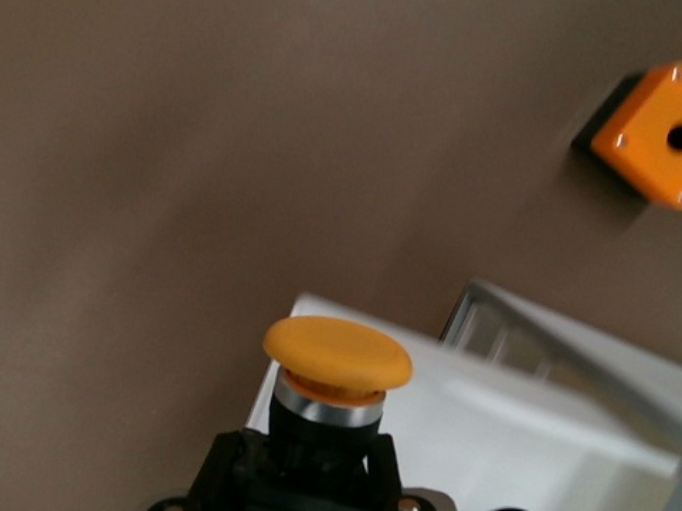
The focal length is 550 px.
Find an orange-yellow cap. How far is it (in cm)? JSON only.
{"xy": [338, 352], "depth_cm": 13.8}
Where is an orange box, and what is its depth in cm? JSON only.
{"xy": [671, 132], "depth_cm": 39.7}
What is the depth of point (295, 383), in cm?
13.8
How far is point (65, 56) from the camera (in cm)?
41.3
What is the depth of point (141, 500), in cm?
49.9
